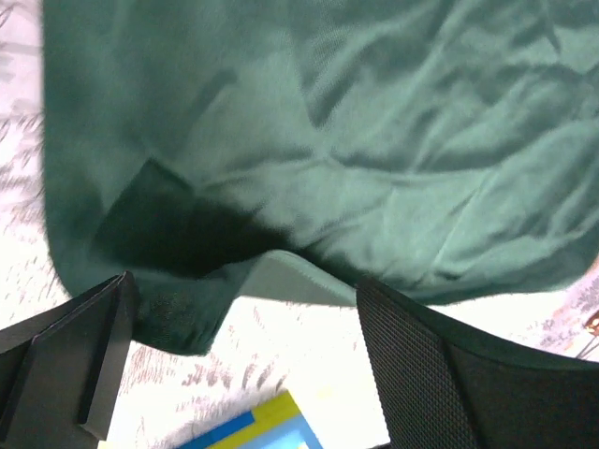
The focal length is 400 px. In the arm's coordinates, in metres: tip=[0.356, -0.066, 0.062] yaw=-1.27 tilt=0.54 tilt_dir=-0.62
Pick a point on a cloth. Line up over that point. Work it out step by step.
Cloth: pixel (395, 140)
Where the gripper would land: (201, 220)
Error right in the image ≈ 0.107 m
Error up in the image ≈ 0.023 m
Image right, in the arm's axes = (cos(yaw), sin(yaw)) = (cos(-1.27), sin(-1.27)) = (0.296, -0.955)
Image up, in the arm's axes = (-sin(yaw), cos(yaw)) = (0.955, 0.296)
Move = error right × image right + error up × image up = 0.107 × (0.296, -0.955) + 0.023 × (0.955, 0.296) = (0.054, -0.095) m
New position = tip + move = (0.356, -0.066) + (0.054, -0.095) = (0.410, -0.161) m
Distance to move = √(0.054² + (-0.095)²) = 0.109 m
Lined up before moving (within 0.02 m)? 0.109 ≥ 0.02, so no
